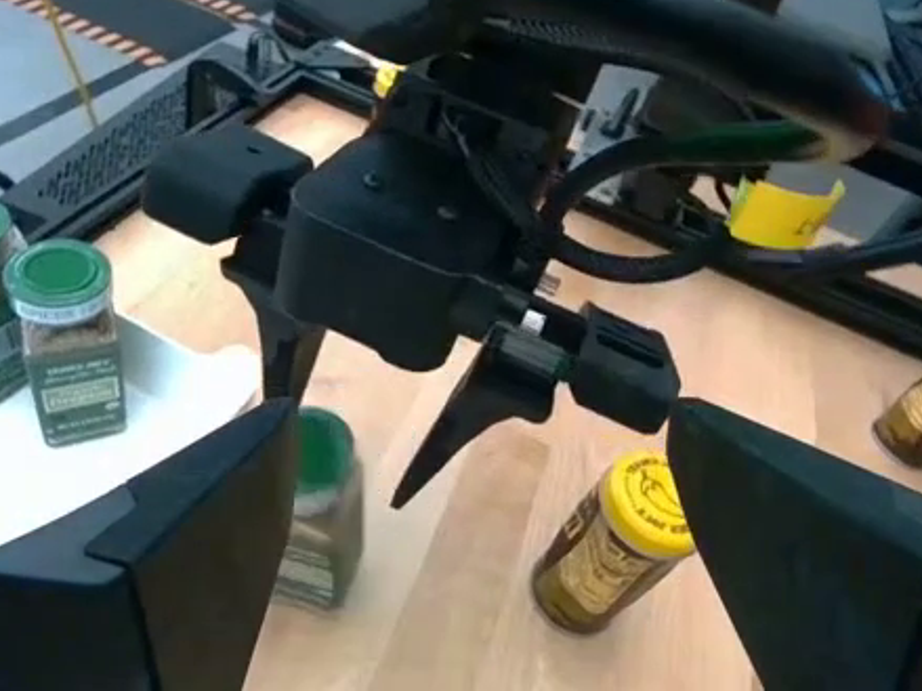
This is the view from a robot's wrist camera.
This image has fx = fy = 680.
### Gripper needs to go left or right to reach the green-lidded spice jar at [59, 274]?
left

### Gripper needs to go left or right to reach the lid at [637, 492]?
right

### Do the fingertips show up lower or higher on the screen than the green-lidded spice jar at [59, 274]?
lower

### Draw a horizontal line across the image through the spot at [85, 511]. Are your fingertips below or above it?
above

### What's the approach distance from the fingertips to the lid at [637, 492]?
0.161 m

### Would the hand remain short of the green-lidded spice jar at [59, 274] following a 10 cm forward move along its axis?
yes

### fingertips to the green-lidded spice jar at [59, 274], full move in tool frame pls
left by 0.171 m, down by 0.029 m, forward by 0.196 m

